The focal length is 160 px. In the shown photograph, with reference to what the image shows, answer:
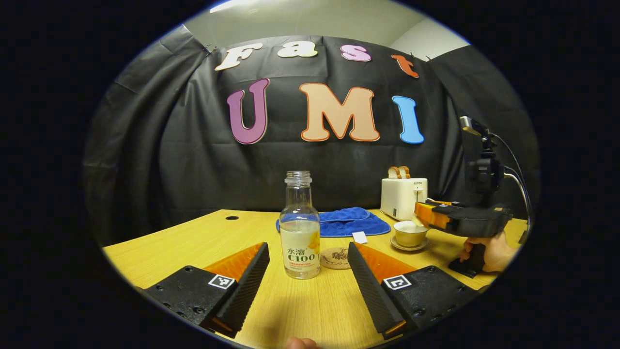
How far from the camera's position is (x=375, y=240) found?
0.33m

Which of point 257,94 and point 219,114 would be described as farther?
point 219,114

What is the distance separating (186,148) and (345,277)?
2.700 feet

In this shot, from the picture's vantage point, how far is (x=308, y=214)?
0.652 feet

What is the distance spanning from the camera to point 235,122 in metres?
0.58

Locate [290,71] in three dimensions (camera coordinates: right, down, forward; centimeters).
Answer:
(-9.0, -57.2, 57.9)

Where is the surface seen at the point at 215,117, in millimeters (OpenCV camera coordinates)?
(-440, -318, 584)

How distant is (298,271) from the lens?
19.9cm

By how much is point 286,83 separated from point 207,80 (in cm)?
47.3

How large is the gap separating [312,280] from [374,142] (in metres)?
0.61

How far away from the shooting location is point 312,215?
0.661 ft

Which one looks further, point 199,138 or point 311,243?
point 199,138

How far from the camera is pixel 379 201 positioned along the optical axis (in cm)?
64.4

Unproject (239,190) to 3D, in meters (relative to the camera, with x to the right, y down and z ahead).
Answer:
(-0.308, 0.069, 0.636)

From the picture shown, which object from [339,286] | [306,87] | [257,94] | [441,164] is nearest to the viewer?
[339,286]

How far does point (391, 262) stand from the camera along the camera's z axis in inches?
3.63

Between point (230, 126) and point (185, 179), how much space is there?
362mm

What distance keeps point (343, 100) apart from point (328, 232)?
0.59 m

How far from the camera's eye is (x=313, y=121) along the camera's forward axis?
584 millimetres

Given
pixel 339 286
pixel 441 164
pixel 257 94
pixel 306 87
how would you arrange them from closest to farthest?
pixel 339 286 → pixel 257 94 → pixel 306 87 → pixel 441 164

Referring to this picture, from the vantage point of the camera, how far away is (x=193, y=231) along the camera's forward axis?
0.35 m

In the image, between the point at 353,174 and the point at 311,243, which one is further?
the point at 353,174

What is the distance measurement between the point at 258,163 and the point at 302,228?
49.3 cm
